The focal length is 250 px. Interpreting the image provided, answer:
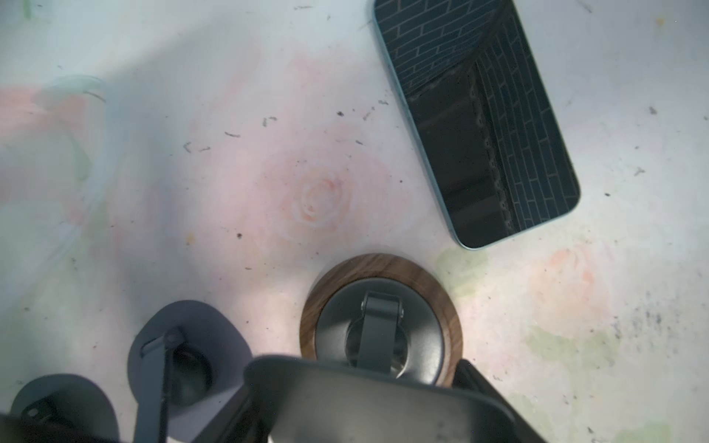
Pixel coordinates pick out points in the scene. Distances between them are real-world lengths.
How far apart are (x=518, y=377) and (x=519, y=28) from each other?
0.607 ft

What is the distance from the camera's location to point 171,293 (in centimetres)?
16.4

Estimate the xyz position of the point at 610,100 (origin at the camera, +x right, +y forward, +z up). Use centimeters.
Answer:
(14.2, 14.2, 7.0)

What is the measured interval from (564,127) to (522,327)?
0.367 ft

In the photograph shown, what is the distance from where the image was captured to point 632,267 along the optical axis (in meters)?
0.142

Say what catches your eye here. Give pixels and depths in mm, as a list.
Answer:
- wood stand (383, 264): 147 mm

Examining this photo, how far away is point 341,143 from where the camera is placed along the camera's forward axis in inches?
6.01

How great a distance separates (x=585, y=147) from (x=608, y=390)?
0.132m

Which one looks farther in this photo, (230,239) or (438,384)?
(230,239)

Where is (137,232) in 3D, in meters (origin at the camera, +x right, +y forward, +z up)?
(-0.148, 0.165, 0.000)

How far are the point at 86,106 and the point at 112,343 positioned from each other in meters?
0.150

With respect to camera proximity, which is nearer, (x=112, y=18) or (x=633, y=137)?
(x=633, y=137)

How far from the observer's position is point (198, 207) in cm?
16.2

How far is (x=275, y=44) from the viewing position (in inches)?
6.13

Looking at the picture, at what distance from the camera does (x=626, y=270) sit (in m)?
0.143

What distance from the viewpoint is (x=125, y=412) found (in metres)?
0.168

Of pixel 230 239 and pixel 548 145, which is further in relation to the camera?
pixel 230 239

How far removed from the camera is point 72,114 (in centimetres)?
16.8
